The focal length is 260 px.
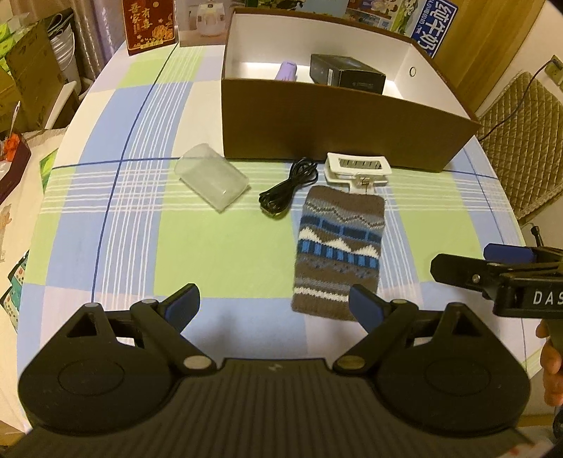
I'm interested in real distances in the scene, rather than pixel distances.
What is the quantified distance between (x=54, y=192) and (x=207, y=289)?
0.859 feet

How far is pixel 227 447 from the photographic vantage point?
35 millimetres

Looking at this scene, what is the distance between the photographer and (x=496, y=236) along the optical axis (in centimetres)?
32.5

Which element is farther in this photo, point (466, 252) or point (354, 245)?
point (466, 252)

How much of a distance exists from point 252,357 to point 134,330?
16.3 cm

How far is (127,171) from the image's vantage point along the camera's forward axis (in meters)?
0.294

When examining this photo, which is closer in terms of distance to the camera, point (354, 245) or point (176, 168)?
point (354, 245)

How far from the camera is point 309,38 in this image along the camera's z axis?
0.378 meters

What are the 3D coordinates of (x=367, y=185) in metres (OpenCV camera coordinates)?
(0.115, -0.047, 0.312)

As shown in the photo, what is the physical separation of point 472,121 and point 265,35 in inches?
14.00

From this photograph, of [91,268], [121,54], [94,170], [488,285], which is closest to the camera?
[488,285]

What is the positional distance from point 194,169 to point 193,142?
49mm

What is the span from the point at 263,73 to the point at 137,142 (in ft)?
0.818

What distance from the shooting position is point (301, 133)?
28.4 cm

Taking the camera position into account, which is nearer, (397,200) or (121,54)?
(397,200)

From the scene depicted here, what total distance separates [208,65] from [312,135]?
0.279 metres

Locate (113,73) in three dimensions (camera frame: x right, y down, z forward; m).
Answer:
(-0.319, -0.296, 0.381)

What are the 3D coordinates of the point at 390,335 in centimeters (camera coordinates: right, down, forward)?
(3.7, 3.6, 7.2)

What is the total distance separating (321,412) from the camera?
0.044 meters

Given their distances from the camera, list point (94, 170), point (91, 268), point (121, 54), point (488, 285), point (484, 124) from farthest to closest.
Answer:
point (484, 124) → point (121, 54) → point (94, 170) → point (91, 268) → point (488, 285)

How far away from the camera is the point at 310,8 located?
389 mm

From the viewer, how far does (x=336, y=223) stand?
10.83 inches

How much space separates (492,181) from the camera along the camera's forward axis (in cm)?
38.4
